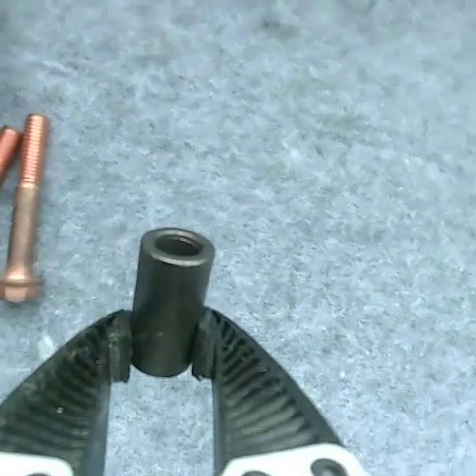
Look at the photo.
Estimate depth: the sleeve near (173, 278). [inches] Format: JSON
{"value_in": 4.2}
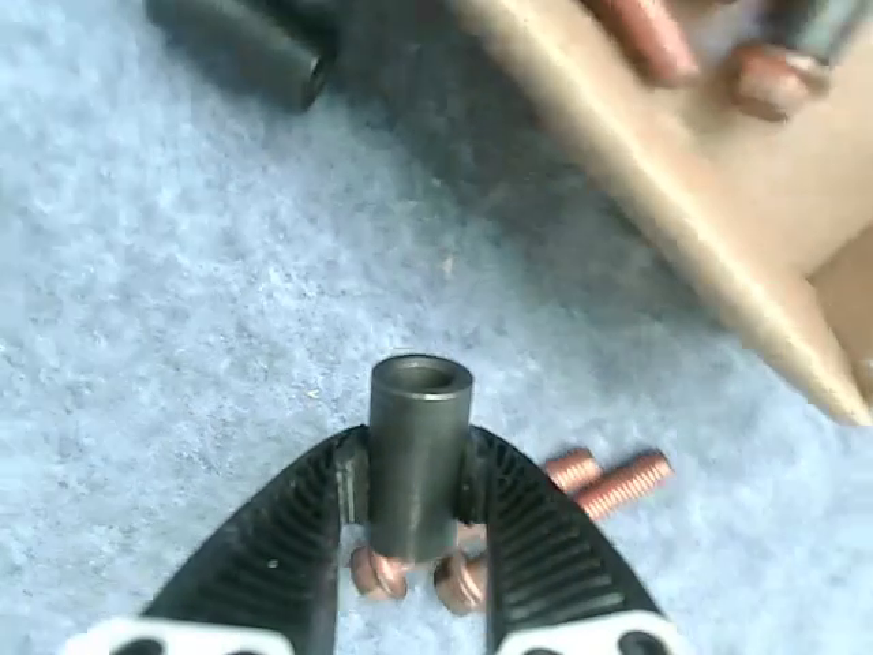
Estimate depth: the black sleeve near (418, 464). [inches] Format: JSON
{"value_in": 4.3}
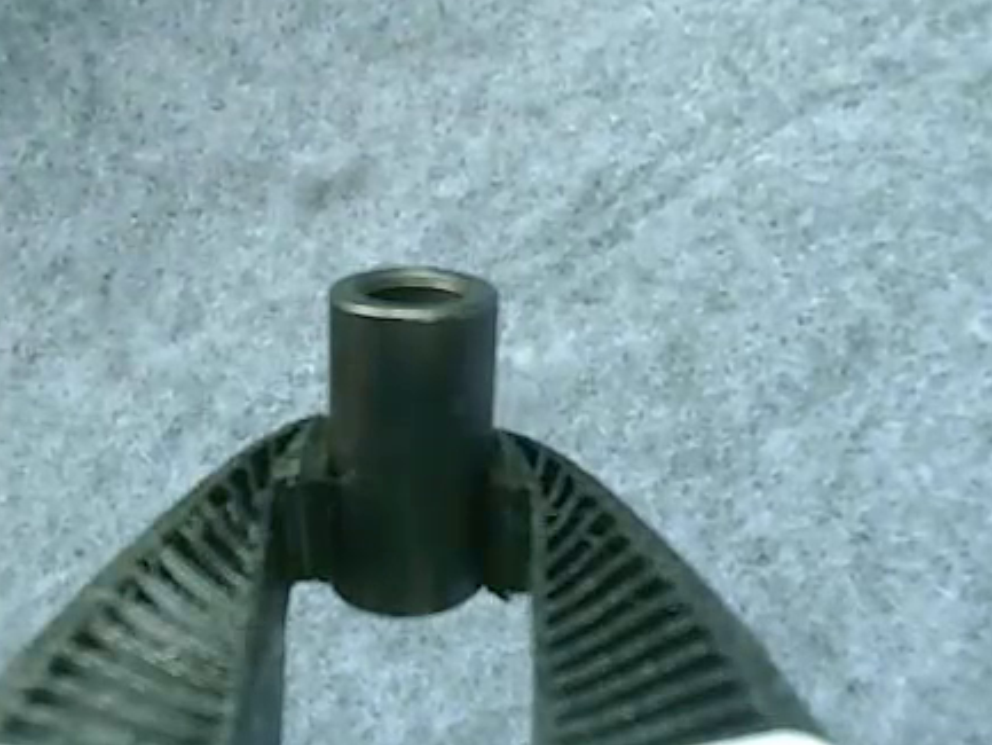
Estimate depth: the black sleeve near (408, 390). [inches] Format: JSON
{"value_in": 4.4}
